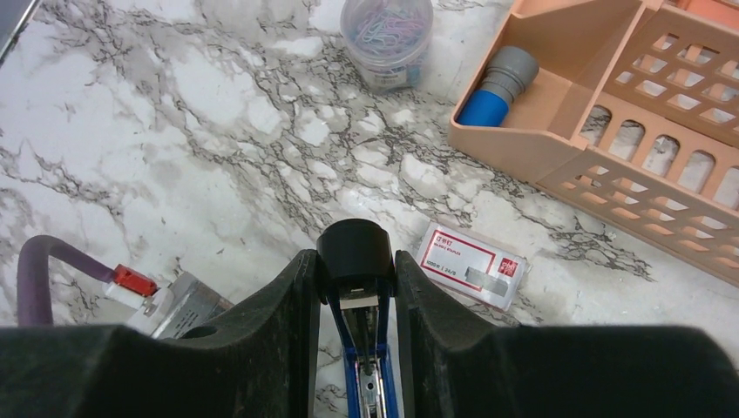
Please verify whether the lens is less than 8 cm from the surface at 117,273.
Nope.
Please verify whether the lens is less than 50 cm from the surface at 571,192.
Yep.
Please verify whether the lens is less than 20 cm from the surface at 346,208.
Nope.
Please verify whether the lens is less than 10 cm from the surface at 226,273.
Nope.
Please verify whether the lens is less than 65 cm from the surface at 138,95.
Yep.
Please verify whether the lens is less than 20 cm from the surface at 156,180.
Nope.
